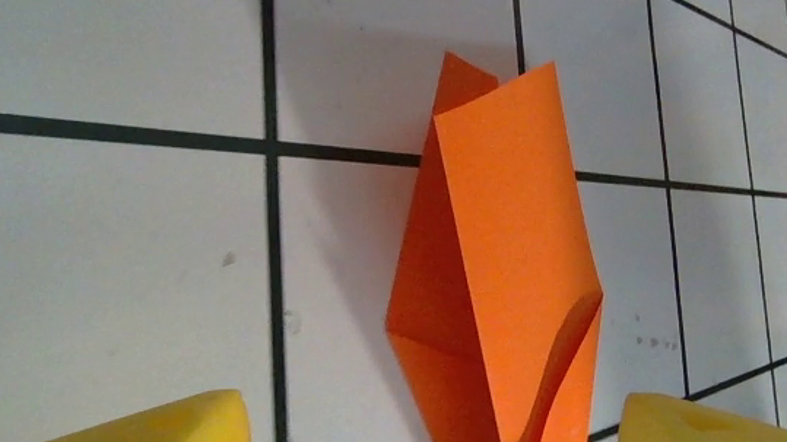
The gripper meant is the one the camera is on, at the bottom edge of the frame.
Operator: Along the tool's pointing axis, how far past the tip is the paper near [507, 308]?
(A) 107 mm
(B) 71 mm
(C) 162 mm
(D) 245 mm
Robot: (B) 71 mm
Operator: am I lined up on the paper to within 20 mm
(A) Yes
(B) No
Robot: (B) No
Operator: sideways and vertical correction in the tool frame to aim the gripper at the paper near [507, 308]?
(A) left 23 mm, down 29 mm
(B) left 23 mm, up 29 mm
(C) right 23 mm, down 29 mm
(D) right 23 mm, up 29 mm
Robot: (C) right 23 mm, down 29 mm
